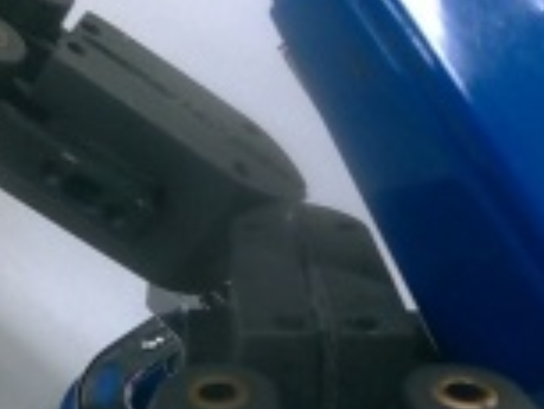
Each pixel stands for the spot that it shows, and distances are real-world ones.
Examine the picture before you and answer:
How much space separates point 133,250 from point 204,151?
0.72 inches

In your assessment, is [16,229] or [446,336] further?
[16,229]

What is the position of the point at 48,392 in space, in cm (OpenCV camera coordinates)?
(-4.4, 3.7, 14.8)

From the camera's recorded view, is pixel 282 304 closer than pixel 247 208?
Yes

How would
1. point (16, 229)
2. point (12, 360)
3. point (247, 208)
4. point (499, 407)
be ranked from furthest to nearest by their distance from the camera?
1. point (16, 229)
2. point (12, 360)
3. point (247, 208)
4. point (499, 407)

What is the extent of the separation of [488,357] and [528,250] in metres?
0.012

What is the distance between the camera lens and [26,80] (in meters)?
0.104

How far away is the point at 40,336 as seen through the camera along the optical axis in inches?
6.20

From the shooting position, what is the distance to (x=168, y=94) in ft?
0.350

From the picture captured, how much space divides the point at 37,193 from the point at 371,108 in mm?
50

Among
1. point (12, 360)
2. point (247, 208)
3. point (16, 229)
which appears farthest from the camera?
point (16, 229)

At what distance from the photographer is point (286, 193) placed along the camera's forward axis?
10.8 centimetres

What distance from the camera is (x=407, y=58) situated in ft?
0.237

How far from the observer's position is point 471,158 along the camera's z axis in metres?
0.070

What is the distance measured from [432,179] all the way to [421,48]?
0.012m

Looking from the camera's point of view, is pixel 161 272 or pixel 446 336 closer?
pixel 446 336

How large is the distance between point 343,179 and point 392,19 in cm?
13.2

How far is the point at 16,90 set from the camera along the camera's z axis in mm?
100

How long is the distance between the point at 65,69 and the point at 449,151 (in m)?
0.051

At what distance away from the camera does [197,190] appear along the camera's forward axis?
4.08 inches

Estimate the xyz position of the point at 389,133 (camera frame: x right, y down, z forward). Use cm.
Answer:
(1.1, -0.7, 7.4)

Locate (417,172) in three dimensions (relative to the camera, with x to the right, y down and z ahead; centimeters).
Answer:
(1.3, -0.3, 7.3)

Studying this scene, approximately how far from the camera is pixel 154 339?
5.45 inches
